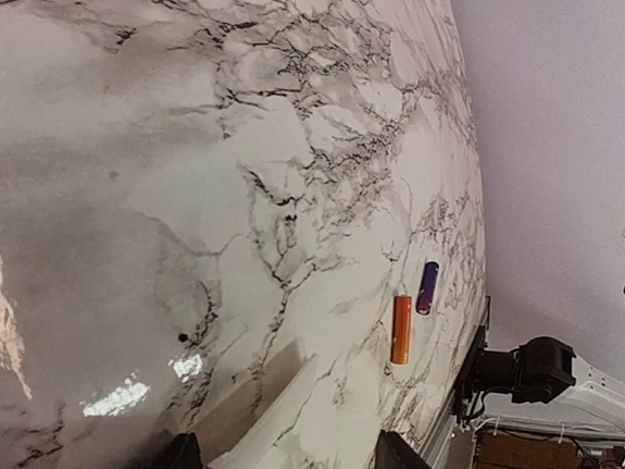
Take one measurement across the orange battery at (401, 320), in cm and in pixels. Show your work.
True size: about 4.3 cm
Edges: (399, 364), (403, 296)
Apparent size = sqrt((403 - 399)^2 + (364 - 296)^2) = 68 px
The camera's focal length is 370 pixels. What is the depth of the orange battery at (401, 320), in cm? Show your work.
Depth = focal length * true size / apparent size = 370 * 4.3 / 68 = 23.4 cm
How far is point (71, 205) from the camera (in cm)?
7.3
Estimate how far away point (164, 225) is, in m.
0.09
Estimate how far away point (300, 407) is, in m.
0.14
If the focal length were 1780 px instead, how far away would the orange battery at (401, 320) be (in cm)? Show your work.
Depth = focal length * true size / apparent size = 1780 * 4.3 / 68 = 112.6 cm
